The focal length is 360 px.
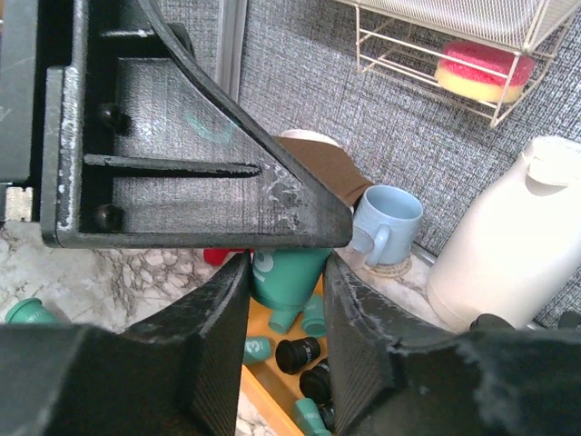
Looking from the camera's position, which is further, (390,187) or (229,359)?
(390,187)

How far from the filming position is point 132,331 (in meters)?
0.075

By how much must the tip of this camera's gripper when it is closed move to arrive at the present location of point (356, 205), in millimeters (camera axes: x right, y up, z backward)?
(103, 40, -398)

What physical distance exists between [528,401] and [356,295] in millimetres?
67

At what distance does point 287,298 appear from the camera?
13.2 centimetres

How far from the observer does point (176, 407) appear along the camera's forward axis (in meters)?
0.060

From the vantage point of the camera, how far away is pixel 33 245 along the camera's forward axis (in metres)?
0.462

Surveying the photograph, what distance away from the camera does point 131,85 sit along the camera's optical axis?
0.110m

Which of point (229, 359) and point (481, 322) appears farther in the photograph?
point (481, 322)

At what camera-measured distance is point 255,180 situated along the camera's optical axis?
110mm

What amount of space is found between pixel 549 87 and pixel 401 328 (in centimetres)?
52.8

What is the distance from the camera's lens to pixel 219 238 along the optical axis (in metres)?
0.105

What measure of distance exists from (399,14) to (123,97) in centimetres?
38.5

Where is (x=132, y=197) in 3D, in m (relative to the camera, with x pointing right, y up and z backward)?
(-0.048, 0.007, -0.107)

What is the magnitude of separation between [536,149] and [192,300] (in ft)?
1.338

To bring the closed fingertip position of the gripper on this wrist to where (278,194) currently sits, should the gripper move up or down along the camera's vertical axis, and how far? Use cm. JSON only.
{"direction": "up", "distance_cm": 2.6}

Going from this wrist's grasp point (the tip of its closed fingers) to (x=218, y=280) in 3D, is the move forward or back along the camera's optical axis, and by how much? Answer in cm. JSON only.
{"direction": "back", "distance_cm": 3.8}

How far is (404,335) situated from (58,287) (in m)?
0.465

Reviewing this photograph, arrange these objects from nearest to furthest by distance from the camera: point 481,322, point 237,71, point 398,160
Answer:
point 481,322 → point 398,160 → point 237,71

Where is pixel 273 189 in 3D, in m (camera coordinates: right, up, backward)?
(-0.006, 0.009, -0.110)

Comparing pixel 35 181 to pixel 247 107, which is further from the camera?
pixel 247 107

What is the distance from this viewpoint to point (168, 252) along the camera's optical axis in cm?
49.5

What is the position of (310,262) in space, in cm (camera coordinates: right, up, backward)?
(0.7, -1.5, -12.6)

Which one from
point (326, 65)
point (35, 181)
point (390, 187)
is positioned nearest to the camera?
point (35, 181)

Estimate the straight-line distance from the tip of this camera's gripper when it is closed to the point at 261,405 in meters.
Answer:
0.235

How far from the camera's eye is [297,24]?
0.690 metres

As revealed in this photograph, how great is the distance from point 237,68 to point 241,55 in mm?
29
